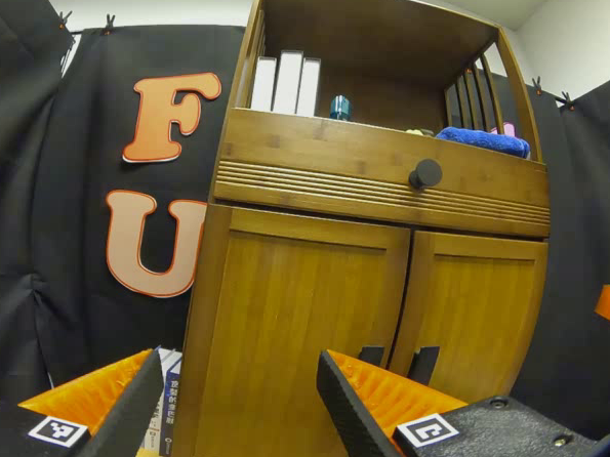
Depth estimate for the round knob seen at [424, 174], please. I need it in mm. ~419 millimetres
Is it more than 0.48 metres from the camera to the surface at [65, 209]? yes
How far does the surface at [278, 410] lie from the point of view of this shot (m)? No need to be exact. ~0.41 metres
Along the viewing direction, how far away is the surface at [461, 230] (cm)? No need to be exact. ~46 centimetres
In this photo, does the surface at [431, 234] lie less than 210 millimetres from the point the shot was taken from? no
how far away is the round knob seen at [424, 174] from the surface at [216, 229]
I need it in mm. ~290 millimetres
